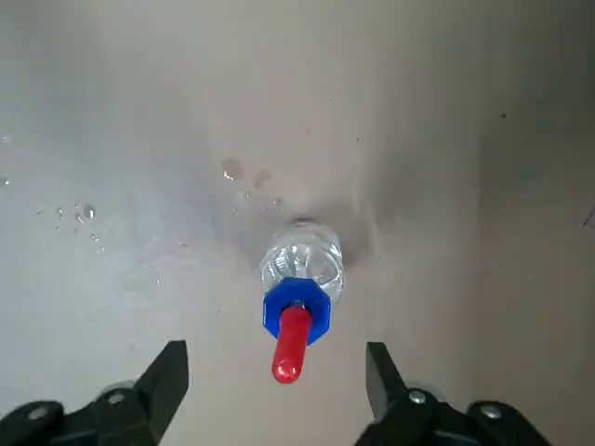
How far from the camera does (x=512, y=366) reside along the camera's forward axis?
0.293 meters

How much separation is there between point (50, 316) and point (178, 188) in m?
0.171

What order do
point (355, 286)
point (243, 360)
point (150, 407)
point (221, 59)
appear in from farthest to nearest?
point (243, 360) > point (355, 286) > point (221, 59) > point (150, 407)

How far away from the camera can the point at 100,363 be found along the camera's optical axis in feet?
1.063

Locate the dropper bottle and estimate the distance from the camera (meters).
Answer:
[299,288], 0.182 meters

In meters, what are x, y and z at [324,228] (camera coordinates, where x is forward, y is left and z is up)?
(0.273, -0.020, -0.003)

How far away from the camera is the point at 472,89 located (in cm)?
25.0

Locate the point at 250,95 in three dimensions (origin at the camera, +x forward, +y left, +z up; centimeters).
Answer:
(26.3, 3.5, 9.5)

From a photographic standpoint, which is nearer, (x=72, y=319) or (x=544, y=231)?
(x=544, y=231)

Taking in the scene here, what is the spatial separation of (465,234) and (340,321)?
12.0 cm

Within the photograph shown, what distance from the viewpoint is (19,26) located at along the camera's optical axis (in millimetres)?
265

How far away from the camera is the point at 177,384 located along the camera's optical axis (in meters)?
0.133

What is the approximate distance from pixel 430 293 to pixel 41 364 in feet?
1.158

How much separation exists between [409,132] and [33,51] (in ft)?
0.941

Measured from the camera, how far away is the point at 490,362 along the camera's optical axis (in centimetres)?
29.4

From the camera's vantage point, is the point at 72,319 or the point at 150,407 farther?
the point at 72,319

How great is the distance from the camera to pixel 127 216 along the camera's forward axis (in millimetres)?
291

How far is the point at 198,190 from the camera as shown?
0.281 m
